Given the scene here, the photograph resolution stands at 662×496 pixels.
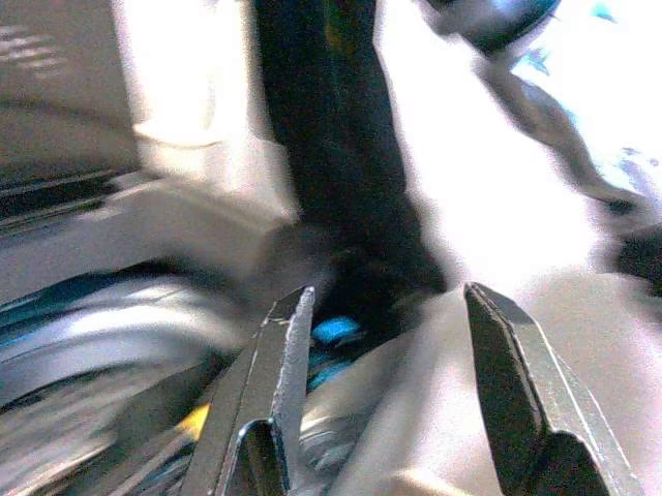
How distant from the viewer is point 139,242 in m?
0.474

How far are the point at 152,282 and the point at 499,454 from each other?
19.17 inches

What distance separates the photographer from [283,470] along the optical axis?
7.1 centimetres

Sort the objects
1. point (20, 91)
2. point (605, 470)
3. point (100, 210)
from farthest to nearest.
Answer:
1. point (100, 210)
2. point (20, 91)
3. point (605, 470)

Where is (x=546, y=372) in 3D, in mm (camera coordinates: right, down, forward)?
(38, 23, 73)

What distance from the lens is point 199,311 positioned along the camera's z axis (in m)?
0.498

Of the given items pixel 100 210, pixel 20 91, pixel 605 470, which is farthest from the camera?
pixel 100 210

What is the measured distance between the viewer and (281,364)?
77 millimetres

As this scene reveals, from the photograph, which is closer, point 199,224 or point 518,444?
point 518,444

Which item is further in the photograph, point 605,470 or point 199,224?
point 199,224

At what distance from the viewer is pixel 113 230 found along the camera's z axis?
451 millimetres

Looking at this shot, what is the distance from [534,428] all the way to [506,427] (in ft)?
0.037

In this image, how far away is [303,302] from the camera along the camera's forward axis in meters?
0.098

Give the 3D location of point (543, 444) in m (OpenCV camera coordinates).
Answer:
(0.034, 0.033, 0.067)

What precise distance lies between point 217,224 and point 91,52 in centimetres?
21.0

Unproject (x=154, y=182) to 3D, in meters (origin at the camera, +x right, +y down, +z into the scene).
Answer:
(-0.200, -0.070, 0.474)

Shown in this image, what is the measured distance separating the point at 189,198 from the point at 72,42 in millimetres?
181

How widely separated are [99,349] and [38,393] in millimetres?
79

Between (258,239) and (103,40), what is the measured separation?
0.834 feet

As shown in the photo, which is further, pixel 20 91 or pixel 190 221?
pixel 190 221

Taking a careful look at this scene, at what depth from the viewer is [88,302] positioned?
1.544 feet

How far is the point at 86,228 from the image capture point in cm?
43.0

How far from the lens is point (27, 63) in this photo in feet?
1.224
